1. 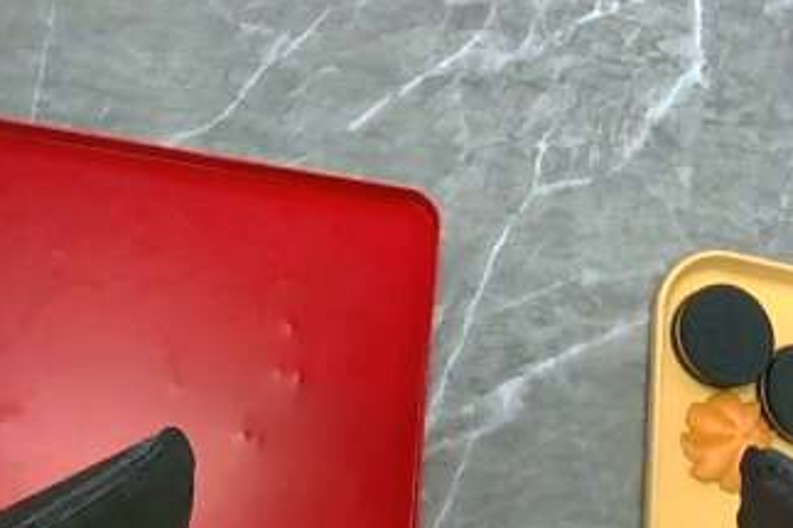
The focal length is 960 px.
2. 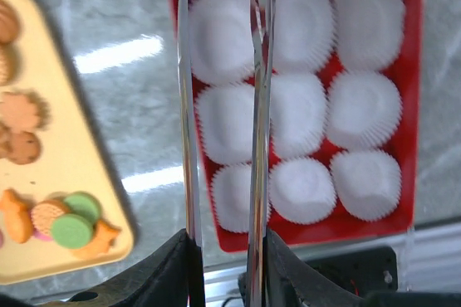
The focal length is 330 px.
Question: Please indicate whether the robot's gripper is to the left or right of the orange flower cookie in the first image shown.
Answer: left

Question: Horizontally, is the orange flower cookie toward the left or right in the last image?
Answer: left

